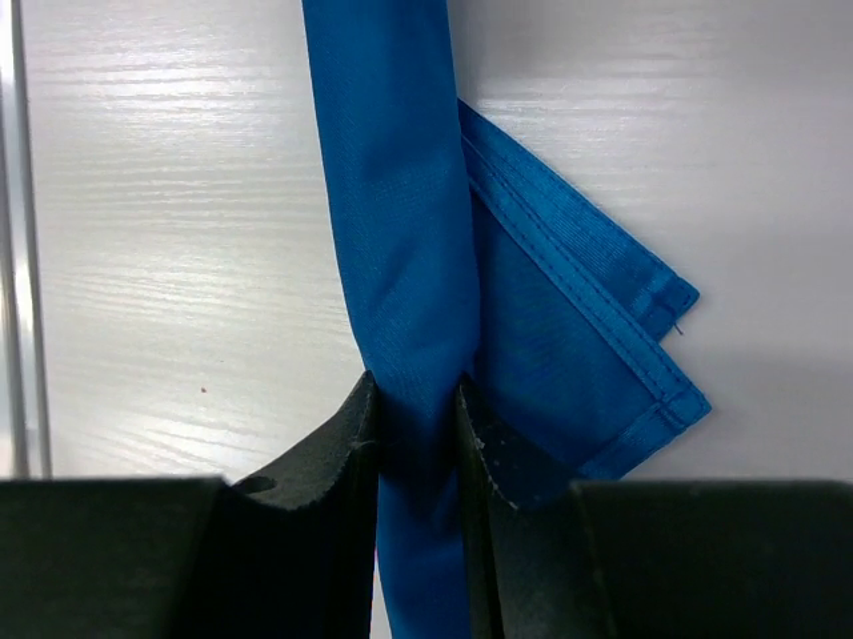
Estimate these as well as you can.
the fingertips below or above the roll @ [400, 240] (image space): below
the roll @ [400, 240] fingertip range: 5 centimeters
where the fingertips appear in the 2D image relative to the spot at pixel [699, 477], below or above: above
